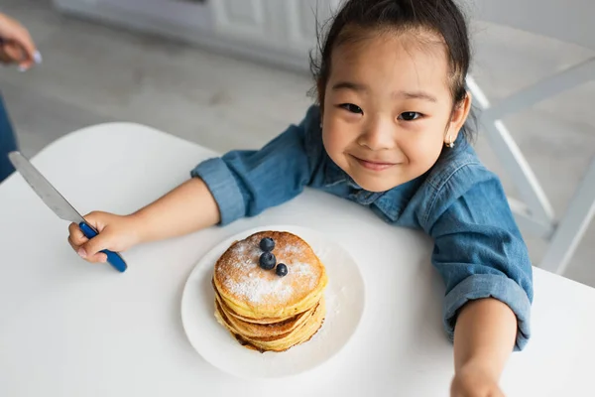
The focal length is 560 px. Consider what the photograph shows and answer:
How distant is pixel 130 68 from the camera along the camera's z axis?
2.53 metres

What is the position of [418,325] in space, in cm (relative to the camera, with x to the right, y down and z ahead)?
(16, 17, 73)

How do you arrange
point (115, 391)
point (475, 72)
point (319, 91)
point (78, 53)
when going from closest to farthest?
point (115, 391), point (319, 91), point (475, 72), point (78, 53)

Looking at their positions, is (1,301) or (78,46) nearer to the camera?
(1,301)

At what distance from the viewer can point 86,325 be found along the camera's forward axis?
753 mm

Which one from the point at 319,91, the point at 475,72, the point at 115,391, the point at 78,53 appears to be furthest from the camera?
the point at 78,53

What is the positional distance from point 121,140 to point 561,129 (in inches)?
66.3

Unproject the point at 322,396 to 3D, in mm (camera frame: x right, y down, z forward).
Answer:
(30, 237, 669)

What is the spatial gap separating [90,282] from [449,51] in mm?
592

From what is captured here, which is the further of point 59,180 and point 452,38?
point 59,180

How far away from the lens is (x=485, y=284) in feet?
2.30

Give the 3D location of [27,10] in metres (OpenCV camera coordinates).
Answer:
(-1.40, -0.97, 2.88)

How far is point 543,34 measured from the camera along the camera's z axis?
912mm

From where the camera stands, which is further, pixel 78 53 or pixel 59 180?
pixel 78 53

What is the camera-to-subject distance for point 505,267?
2.36 feet

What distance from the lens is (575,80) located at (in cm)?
97

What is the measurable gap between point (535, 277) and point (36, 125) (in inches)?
84.8

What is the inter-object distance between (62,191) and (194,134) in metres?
1.33

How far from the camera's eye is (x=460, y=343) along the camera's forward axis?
0.67 meters

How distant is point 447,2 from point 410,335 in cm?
44

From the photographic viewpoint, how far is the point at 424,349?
2.31 ft

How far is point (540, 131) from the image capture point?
6.79 ft

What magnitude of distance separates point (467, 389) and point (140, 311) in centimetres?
43
